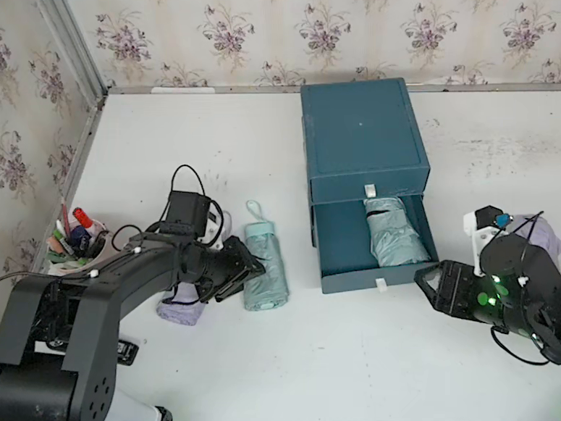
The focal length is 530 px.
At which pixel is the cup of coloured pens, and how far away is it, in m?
(73, 232), 0.879 m
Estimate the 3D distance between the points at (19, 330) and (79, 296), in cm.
58.6
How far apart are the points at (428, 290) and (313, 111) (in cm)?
34.7
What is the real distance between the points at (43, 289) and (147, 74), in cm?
83.3
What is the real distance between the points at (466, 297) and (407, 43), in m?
0.67
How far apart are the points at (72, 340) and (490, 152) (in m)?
0.88
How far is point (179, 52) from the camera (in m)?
1.20
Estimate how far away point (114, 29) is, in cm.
114.2
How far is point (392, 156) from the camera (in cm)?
82.6
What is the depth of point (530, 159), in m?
1.12
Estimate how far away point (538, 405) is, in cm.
81.8
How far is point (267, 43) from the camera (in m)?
1.18
